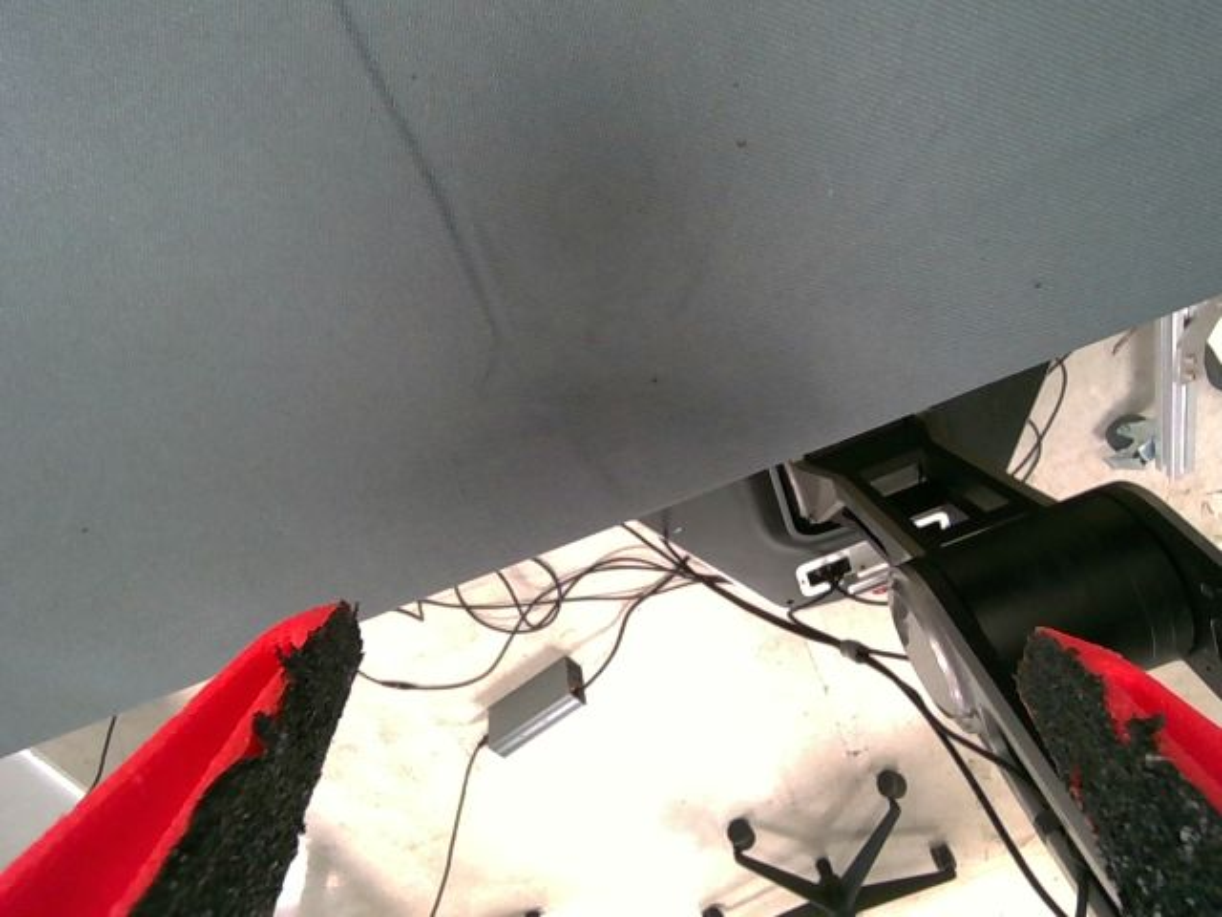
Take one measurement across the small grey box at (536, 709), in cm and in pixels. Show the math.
Real size: about 9.7 cm
Edges: (520, 685), (548, 727)
Size in pixels = sqrt((548 - 520)^2 + (727 - 685)^2) = 50 px
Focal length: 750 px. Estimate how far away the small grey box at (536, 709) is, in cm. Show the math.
Depth = focal length * real size / size in pixels = 750 * 9.7 / 50 = 145.5 cm
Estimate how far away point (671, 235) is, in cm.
18.2
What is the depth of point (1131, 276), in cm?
20.7
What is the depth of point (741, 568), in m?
0.99
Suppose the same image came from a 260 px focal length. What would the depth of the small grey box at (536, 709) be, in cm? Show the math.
Depth = focal length * real size / size in pixels = 260 * 9.7 / 50 = 50.4 cm
